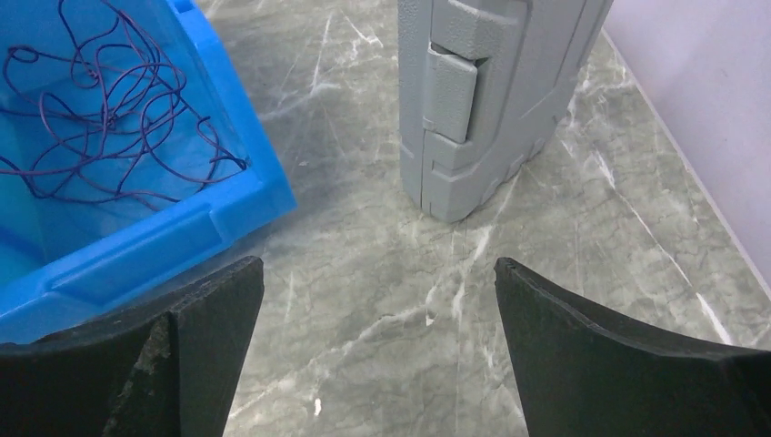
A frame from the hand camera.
(1) Along the gripper's pointing direction, would the grey case near column 494, row 54 lie beyond a 30mm advance?
1. No 2. Yes
Solution: 2
(2) which way to nudge the arm for the grey case near column 494, row 54, left or right
1. left 2. right
Solution: 2
(3) In which direction and by how much should the end effector translate sideways to align with the blue bin near column 86, row 254?
1. left: 131mm 2. right: 131mm
Solution: 1
